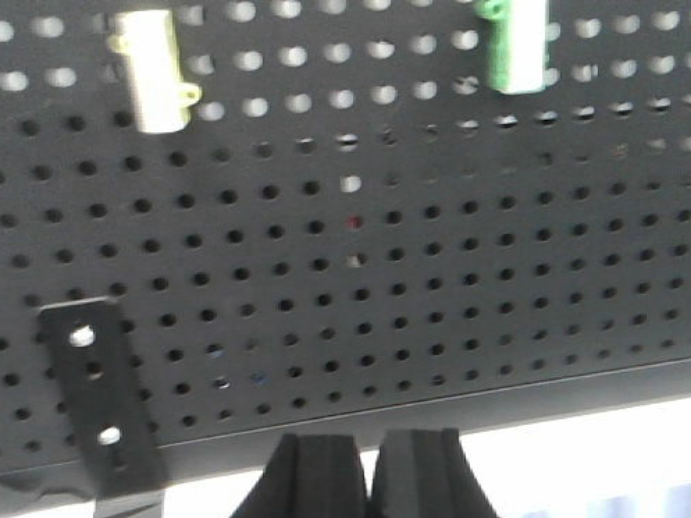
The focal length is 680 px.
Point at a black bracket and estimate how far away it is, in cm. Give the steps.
Location: (82, 333)
Opposite edges: (84, 459), (155, 444)
Apparent size = √((155 − 84)² + (459 − 444)²) = 73 px
Real size ≈ 2.9 cm
Depth = focal length × real size ÷ apparent size = 680 × 2.9 ÷ 73 = 27.0 cm
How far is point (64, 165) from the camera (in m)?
0.243
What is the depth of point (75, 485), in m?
0.292
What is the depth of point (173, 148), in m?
0.246
